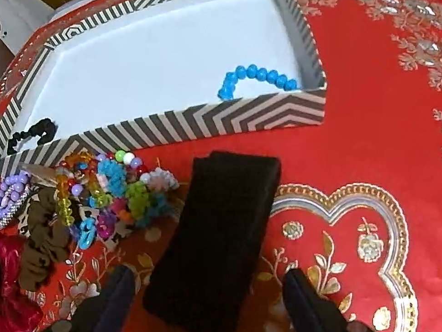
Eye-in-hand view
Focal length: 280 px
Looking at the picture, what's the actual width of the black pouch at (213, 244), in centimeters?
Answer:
I'd put it at 4.8 centimeters.
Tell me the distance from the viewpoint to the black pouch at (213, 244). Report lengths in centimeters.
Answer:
Its depth is about 14.1 centimeters.
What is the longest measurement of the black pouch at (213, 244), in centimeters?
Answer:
10.4 centimeters end to end.
